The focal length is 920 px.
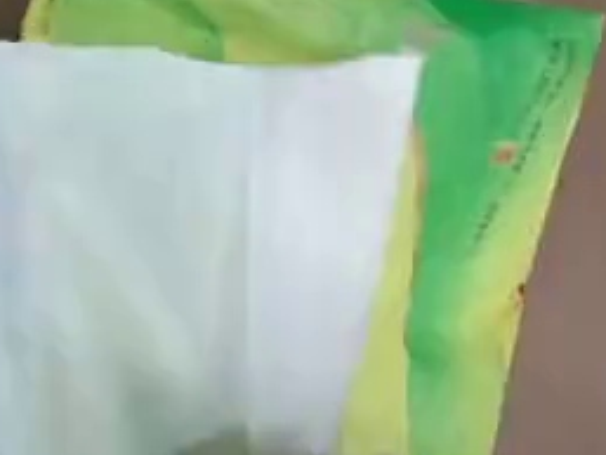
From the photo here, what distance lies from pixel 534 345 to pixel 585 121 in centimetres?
6.9

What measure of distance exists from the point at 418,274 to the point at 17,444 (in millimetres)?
84

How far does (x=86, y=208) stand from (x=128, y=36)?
0.095 ft

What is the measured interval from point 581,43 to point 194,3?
7.6cm

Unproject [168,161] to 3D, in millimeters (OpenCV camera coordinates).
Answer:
(-21, -10, 143)

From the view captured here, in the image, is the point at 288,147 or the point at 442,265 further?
the point at 442,265

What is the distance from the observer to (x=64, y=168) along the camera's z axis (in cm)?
14.7

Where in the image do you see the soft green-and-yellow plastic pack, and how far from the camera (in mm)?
[503, 189], 188 mm

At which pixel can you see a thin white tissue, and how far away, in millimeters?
(57, 284), 153 millimeters

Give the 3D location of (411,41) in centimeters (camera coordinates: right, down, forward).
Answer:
(1.9, -3.2, 15.8)

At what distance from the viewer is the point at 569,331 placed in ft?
0.915

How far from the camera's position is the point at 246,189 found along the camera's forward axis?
14.1 centimetres

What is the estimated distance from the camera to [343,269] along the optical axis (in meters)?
0.143

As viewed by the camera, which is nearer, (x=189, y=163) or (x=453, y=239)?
(x=189, y=163)

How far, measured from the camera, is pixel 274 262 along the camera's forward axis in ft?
0.467

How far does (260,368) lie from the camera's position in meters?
0.146

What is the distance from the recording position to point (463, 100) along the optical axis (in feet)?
0.553

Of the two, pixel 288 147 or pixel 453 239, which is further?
pixel 453 239

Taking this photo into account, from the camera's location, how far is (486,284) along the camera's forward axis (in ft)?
0.661
